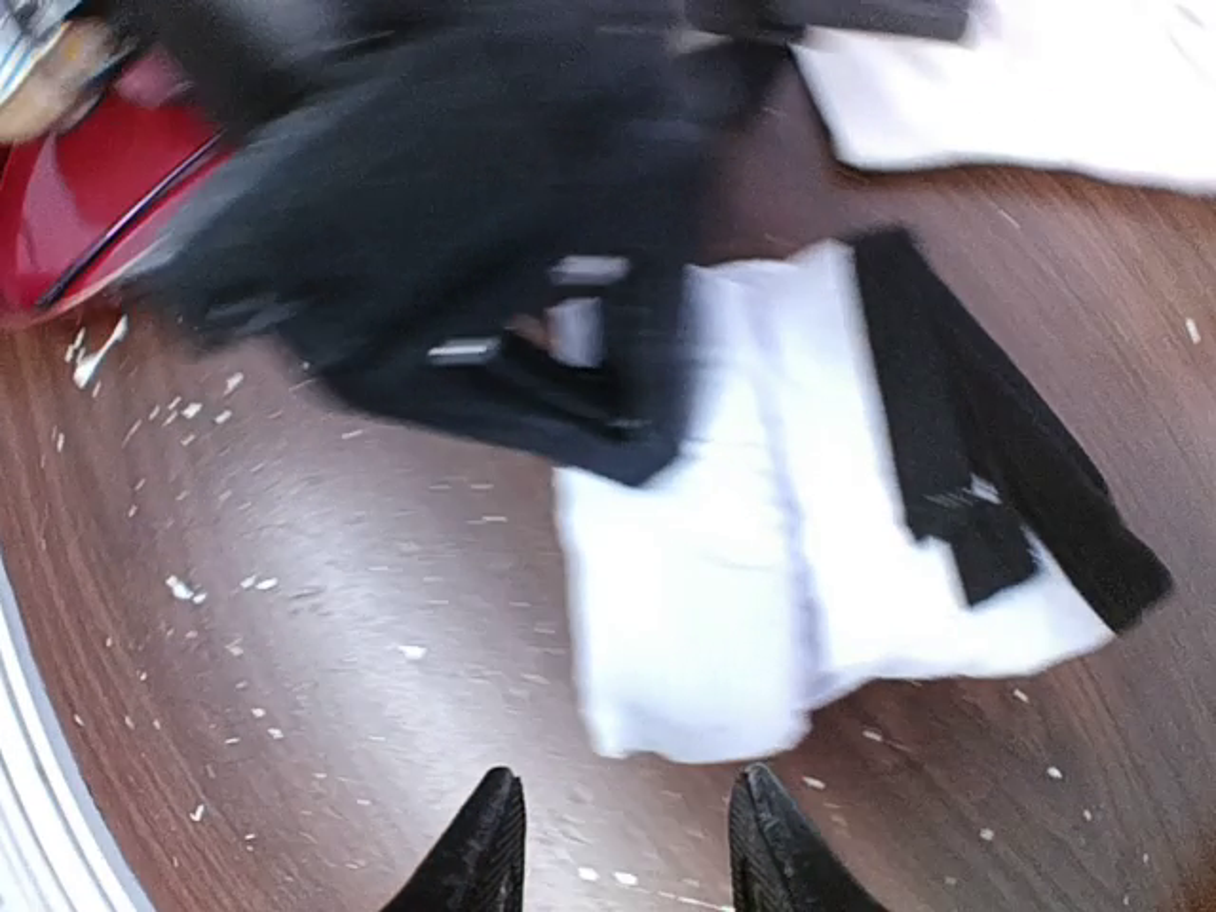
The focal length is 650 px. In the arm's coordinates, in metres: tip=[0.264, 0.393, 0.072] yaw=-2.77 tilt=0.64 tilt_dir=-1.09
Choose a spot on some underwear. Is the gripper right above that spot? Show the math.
Underwear: at (760, 570)
Where the gripper would land: (640, 752)
Gap right in the image ≈ 0.026 m
Gap up in the image ≈ 0.037 m
Image right, in the arm's axes = (cos(yaw), sin(yaw)) = (cos(-2.77), sin(-2.77)) = (-0.932, -0.363)
Image up, in the arm's axes = (-sin(yaw), cos(yaw)) = (0.363, -0.932)
Move = gap right × image right + gap up × image up = 0.026 × (-0.932, -0.363) + 0.037 × (0.363, -0.932) = (-0.011, -0.044) m
New position = tip + move = (0.264, 0.393) + (-0.011, -0.044) = (0.253, 0.349) m
Length of the move = √((-0.011)² + (-0.044)²) = 0.045 m
Lined up (within 0.02 m)? 0.045 ≥ 0.02, so no
